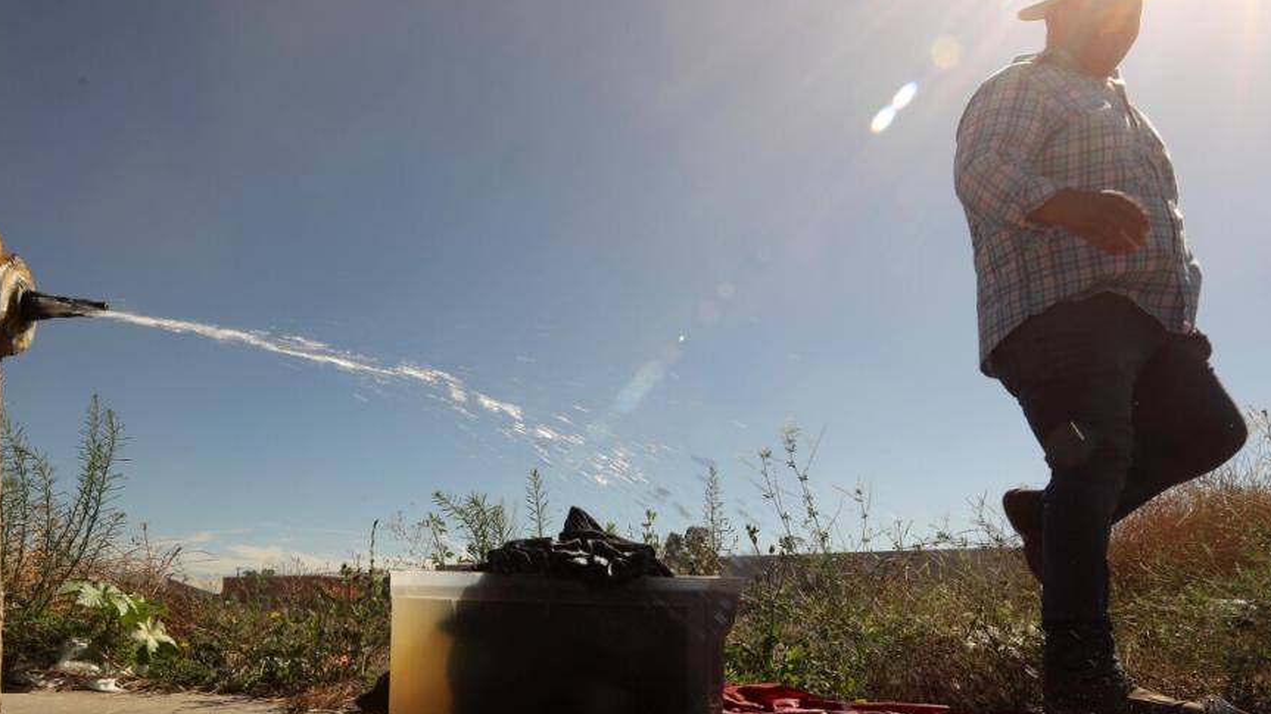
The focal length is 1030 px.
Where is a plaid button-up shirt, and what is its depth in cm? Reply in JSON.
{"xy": [1049, 158], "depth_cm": 228.2}
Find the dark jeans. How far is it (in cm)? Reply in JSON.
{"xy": [1106, 449], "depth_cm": 213.9}
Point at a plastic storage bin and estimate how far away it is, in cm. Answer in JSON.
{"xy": [560, 685], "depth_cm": 163.5}
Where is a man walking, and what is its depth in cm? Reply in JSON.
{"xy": [1089, 304], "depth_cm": 218.7}
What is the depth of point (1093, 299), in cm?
218.6
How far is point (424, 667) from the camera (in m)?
1.673
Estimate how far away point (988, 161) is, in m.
2.241
